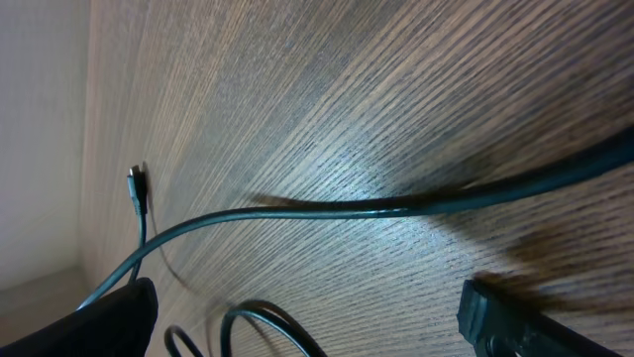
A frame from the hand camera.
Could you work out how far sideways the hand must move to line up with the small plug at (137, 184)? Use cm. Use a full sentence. Measured sideways from the fingers, the position of the small plug at (137, 184) is 15.7 centimeters left.
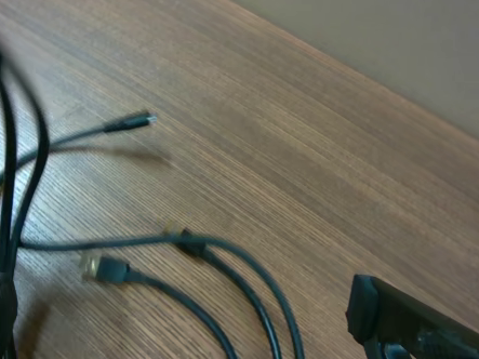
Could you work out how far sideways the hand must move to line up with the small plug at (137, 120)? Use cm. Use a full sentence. Measured sideways from the fingers, the position of the small plug at (137, 120) is 4.6 centimeters left.
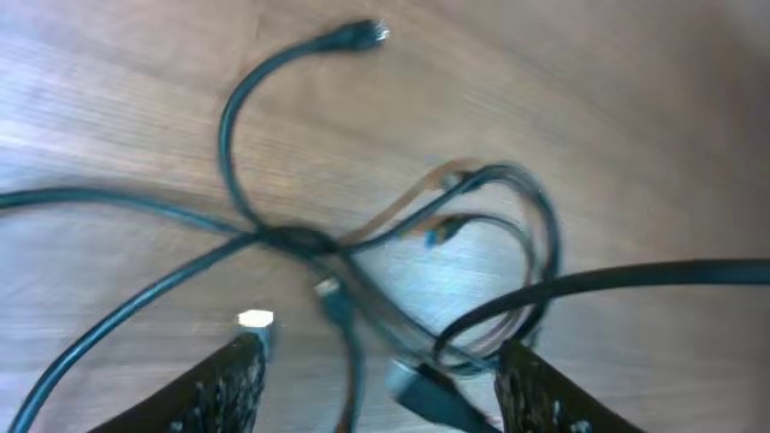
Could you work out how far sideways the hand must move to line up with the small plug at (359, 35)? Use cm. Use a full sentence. Measured sideways from the fingers, the position of the small plug at (359, 35) is 1.6 centimeters left.
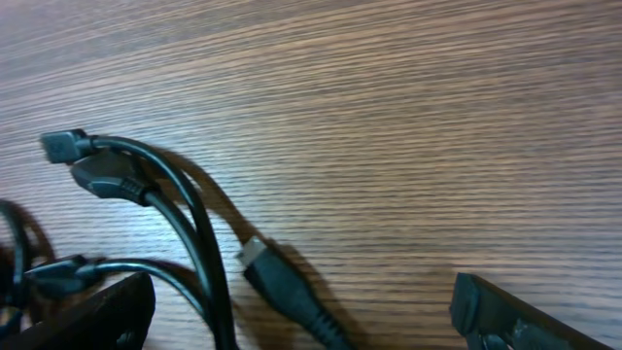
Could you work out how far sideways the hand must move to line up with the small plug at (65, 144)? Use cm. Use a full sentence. Measured sideways from the fingers, the position of the small plug at (65, 144) is 11.5 centimeters left.
